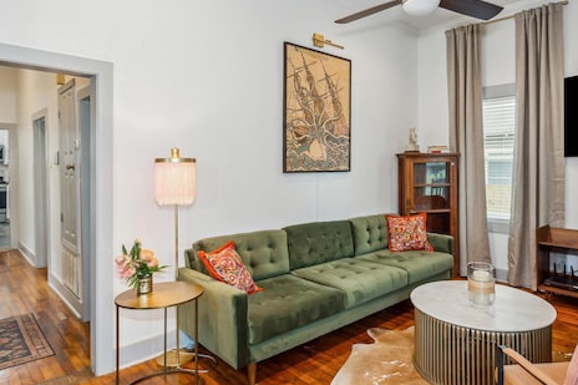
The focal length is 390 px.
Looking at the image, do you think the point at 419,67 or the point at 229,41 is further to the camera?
the point at 419,67

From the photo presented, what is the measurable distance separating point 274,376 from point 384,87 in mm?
3615

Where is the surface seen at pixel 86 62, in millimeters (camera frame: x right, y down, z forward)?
(-1364, -887, 2768)

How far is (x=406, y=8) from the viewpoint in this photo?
2.42 metres

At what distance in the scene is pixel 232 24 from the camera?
348 centimetres

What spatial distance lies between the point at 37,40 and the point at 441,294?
126 inches

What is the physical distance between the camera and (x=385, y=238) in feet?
14.9

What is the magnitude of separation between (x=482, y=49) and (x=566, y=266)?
2746 millimetres

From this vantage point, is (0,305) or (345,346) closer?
(345,346)

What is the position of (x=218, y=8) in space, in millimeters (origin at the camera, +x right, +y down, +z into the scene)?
(-602, -1602, 3386)

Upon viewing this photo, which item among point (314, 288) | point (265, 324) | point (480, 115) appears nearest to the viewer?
point (265, 324)

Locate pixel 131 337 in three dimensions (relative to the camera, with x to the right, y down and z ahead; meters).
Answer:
(-1.14, 1.05, 3.11)

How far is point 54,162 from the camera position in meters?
4.91

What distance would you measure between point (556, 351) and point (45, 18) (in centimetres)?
429

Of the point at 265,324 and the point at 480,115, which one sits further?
the point at 480,115

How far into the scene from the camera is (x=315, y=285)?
10.6ft

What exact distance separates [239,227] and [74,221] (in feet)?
5.75

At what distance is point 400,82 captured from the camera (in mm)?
5144

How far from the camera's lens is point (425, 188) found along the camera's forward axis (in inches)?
196

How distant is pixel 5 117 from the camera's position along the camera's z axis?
687 centimetres

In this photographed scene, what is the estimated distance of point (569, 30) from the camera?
155 inches

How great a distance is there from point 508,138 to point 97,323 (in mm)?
4594

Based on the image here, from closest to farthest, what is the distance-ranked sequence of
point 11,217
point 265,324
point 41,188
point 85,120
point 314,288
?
point 265,324
point 314,288
point 85,120
point 41,188
point 11,217
